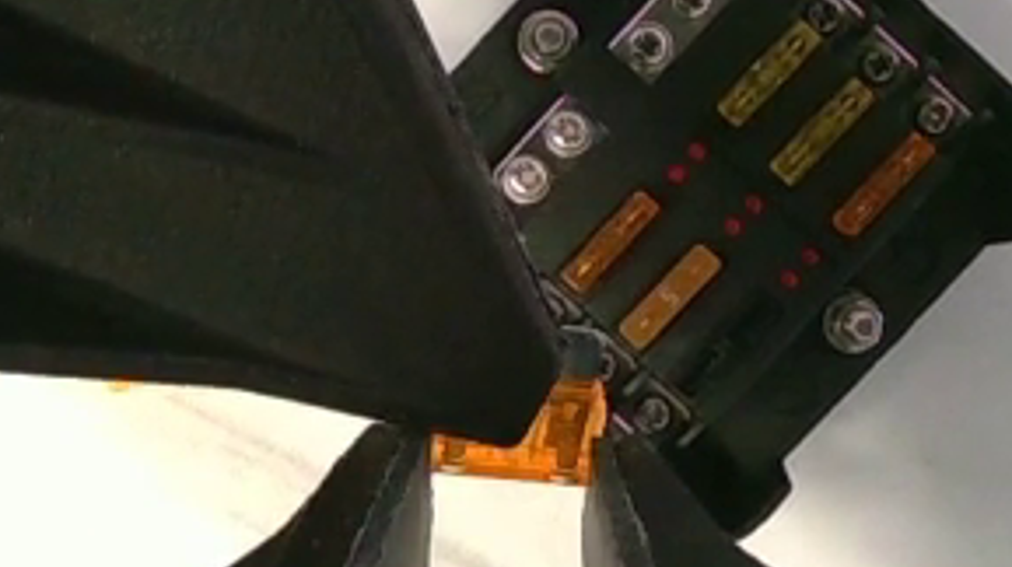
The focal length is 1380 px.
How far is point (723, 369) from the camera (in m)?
0.22
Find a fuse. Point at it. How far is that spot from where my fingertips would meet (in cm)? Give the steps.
Where the fingertips would meet: pixel (479, 460), depth ≈ 14.9 cm
Fuse: pixel (698, 267), depth ≈ 21.9 cm
Ahead = object depth - fingertip depth = 21.9 - 14.9 = 7.0 cm
Right of the fingertips ≈ 3.2 cm
Down from the fingertips ≈ -2.2 cm
Distance = √(ahead² + right² + down²) = √(7.0² + 3.2² + (-2.2)²) = 8.0 cm
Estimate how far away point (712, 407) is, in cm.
22.3
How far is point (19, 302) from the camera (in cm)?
11.4
